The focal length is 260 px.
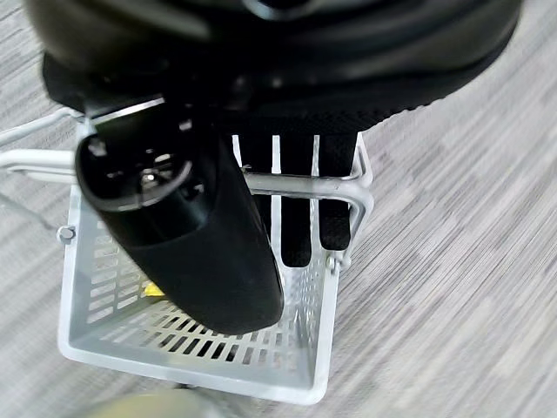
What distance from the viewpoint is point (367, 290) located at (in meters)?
0.61

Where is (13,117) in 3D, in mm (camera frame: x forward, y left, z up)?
(673, 681, 256)

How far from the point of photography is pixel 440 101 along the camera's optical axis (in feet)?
2.38

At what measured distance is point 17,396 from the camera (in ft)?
1.77

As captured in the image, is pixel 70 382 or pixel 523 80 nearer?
pixel 70 382

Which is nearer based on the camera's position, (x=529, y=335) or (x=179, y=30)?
(x=179, y=30)

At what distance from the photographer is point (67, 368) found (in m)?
0.56

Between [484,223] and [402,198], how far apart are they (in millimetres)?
212

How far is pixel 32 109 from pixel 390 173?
942mm

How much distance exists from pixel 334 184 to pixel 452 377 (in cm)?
70.2

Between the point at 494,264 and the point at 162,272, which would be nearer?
the point at 162,272

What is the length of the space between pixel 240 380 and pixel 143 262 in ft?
0.76

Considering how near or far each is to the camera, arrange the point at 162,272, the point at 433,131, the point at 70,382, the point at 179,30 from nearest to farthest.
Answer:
1. the point at 179,30
2. the point at 162,272
3. the point at 70,382
4. the point at 433,131

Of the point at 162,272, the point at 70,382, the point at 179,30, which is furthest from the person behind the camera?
the point at 70,382

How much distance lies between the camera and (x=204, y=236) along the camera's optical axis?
0.199 feet

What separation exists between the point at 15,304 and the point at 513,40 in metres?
1.51

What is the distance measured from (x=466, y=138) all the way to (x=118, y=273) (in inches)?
33.32

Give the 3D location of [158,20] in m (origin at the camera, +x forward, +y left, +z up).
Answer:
(0.039, 0.017, 0.029)

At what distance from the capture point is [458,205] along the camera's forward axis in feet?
2.18

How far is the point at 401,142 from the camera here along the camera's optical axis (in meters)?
0.69

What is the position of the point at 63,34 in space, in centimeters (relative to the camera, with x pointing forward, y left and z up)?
(4.0, 3.3, 2.8)

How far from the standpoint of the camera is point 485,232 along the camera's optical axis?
0.65m

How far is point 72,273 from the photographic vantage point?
0.830 ft
